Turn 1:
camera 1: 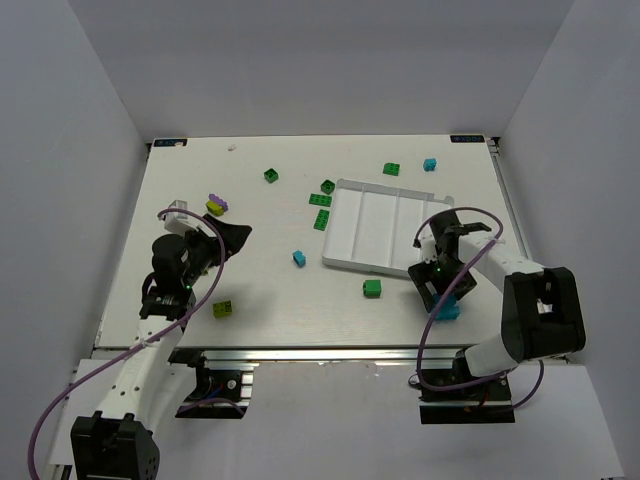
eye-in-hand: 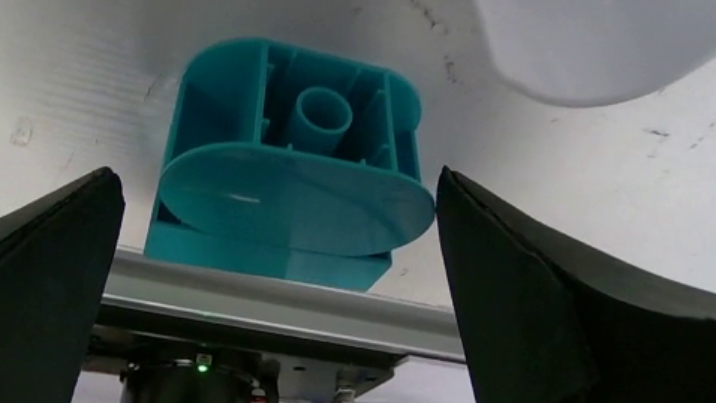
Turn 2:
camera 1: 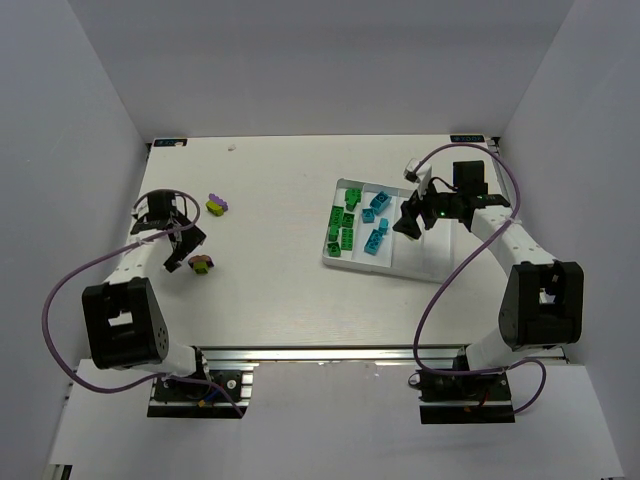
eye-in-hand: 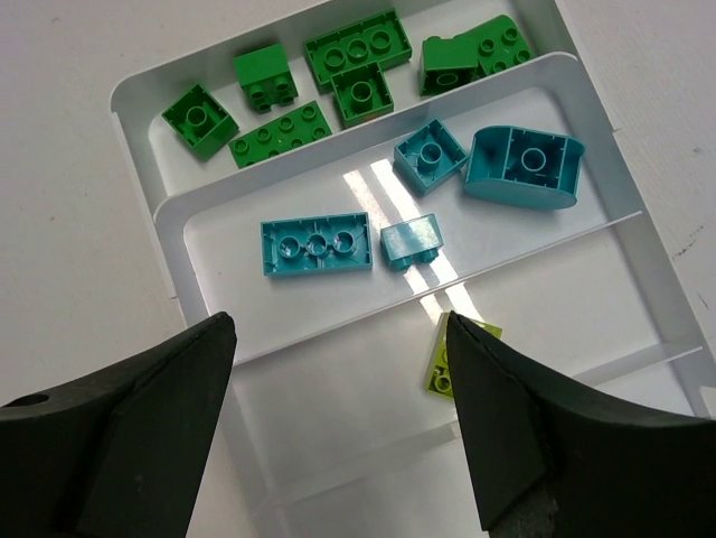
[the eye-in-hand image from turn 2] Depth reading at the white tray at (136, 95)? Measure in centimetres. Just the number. 26.6
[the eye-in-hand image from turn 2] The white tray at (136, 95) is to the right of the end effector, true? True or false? false
